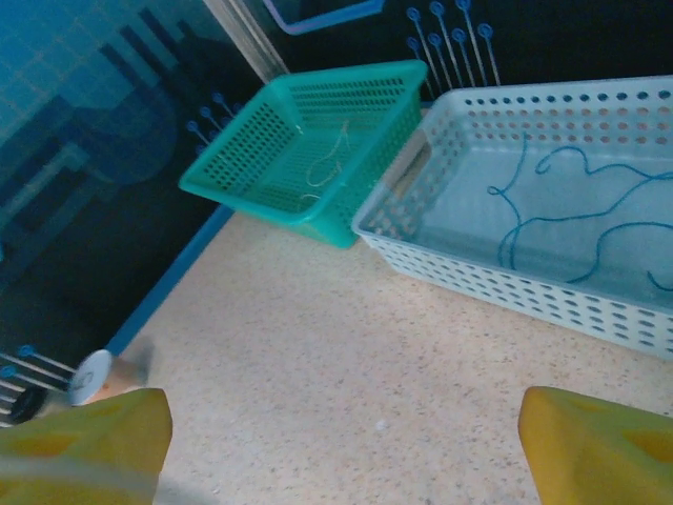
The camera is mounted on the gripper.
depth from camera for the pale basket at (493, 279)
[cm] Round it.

Maybe 32 centimeters.

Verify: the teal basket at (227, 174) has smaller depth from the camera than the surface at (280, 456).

no

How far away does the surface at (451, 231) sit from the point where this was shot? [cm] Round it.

Roughly 45 centimeters.

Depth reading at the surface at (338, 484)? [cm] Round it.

Roughly 35 centimeters from the viewpoint.

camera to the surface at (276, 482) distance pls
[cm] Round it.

Estimated at 38 centimeters.

